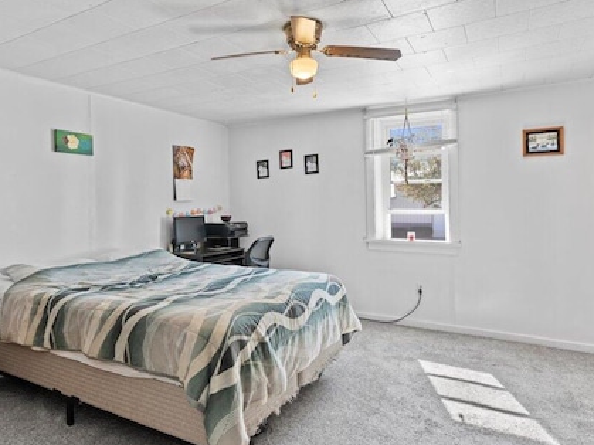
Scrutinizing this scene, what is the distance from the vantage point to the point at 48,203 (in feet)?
11.1

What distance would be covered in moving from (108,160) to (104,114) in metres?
0.45

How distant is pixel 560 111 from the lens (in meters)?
3.99

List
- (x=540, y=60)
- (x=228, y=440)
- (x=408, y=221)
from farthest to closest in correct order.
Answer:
(x=408, y=221) → (x=540, y=60) → (x=228, y=440)

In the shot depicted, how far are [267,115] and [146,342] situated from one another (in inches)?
136

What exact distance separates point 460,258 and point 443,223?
1.35ft

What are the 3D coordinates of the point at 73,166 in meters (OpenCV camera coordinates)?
(-2.02, -0.51, 3.58)

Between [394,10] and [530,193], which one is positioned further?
[530,193]

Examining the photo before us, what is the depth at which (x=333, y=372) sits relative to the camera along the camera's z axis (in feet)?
11.1

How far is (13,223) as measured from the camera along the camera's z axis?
313 cm

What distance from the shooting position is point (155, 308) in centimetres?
231

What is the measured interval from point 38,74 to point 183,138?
184 centimetres

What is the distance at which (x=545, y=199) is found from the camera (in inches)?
161

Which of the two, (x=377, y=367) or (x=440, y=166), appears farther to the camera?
(x=440, y=166)

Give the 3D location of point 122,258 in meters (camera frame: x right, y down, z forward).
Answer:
(-1.56, 0.32, 3.62)

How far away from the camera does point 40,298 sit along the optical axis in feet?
8.52

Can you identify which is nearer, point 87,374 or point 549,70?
point 87,374

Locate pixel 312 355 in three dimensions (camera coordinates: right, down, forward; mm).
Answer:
(85, 829, 2705)

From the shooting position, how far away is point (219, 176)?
549 cm

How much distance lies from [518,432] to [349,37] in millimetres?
2544

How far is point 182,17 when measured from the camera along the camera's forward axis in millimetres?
2256

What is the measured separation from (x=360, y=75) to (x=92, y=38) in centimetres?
208

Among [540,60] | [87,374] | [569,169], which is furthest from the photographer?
[569,169]
